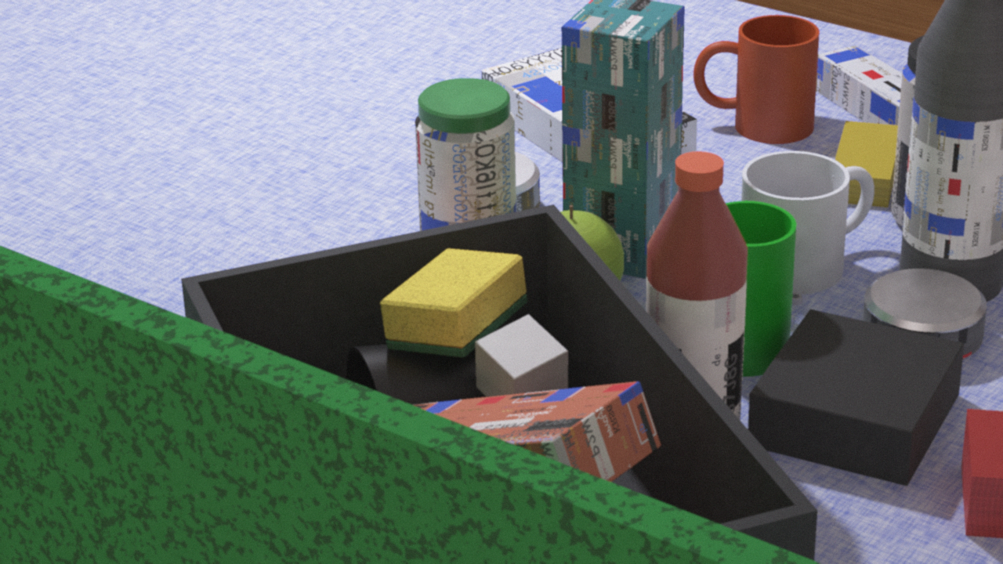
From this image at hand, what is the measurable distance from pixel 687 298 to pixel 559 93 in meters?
0.497

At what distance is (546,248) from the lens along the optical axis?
1.469 metres

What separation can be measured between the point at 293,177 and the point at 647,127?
0.355 metres

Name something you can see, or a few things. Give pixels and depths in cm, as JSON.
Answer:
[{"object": "box", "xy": [623, 117], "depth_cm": 155.3}, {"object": "block", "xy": [870, 155], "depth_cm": 172.6}]

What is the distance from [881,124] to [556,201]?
0.927 ft

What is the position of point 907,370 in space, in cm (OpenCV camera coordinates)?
(26.8, 5.8, 141.7)

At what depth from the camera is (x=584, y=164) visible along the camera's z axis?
62.49 inches

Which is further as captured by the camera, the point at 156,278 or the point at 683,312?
the point at 156,278

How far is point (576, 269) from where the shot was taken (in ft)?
4.660

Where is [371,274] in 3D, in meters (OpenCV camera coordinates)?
(-0.087, -0.005, 1.428)

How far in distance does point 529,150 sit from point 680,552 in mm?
1039

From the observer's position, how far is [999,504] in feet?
4.314

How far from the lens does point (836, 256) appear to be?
1.587 meters

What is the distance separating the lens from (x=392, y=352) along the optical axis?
1364 mm

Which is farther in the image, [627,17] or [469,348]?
[627,17]

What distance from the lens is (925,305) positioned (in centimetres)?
150.2

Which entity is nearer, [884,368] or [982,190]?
[884,368]

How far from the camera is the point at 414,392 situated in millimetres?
1348
